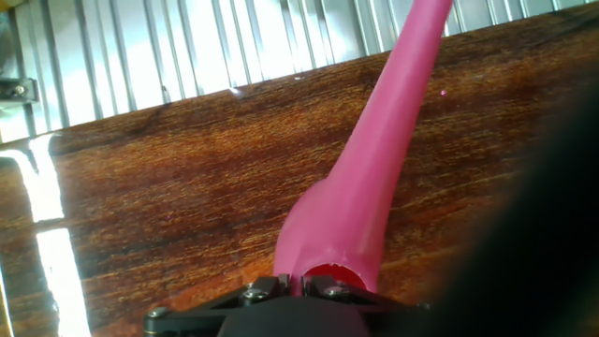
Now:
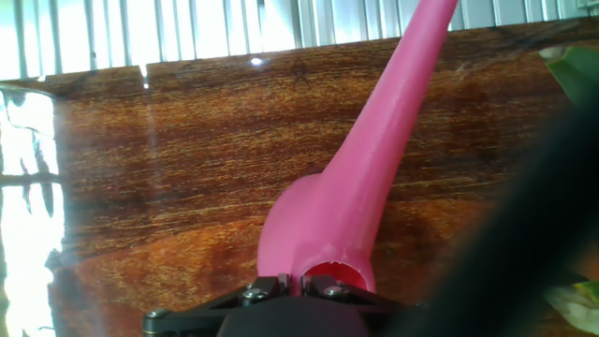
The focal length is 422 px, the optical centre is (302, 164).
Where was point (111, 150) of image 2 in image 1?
[193, 179]
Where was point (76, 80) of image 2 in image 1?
[151, 115]
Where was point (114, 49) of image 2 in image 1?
[184, 79]
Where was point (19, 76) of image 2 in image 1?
[94, 117]
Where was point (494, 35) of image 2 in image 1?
[557, 19]
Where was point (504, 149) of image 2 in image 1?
[581, 131]
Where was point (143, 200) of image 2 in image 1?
[230, 225]
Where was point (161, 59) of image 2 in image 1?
[231, 84]
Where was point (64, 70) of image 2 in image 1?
[138, 107]
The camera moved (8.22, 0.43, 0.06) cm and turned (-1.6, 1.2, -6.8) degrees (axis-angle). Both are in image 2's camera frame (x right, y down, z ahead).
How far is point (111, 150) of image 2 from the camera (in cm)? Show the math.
Match in image 1: (193, 179)
Lens distortion: small
With the camera's turn undone = (193, 179) rotated by (1.6, -1.2, 6.8) degrees = (183, 154)
Shift in x = 183 − 111 = 72 px
Pixels from centre = 183 − 302 = -119 px
Depth = (focal length × move right − pixels from centre × move ahead) ÷ shift = (422 × 8.22 − (-119) × 0.06) ÷ 72 = (3468.84 − (-7.14)) ÷ 72 = 3475.98 ÷ 72 = 48.3 cm
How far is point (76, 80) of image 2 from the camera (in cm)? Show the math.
Match in image 1: (151, 115)
Lens distortion: small
With the camera's turn undone = (151, 115) rotated by (1.6, -1.2, 6.8) degrees = (148, 84)
Shift in x = 148 − 76 = 72 px
Pixels from centre = 148 − 302 = -154 px
Depth = (focal length × move right − pixels from centre × move ahead) ÷ shift = (422 × 8.22 − (-154) × 0.06) ÷ 72 = (3468.84 − (-9.24)) ÷ 72 = 3478.08 ÷ 72 = 48.3 cm
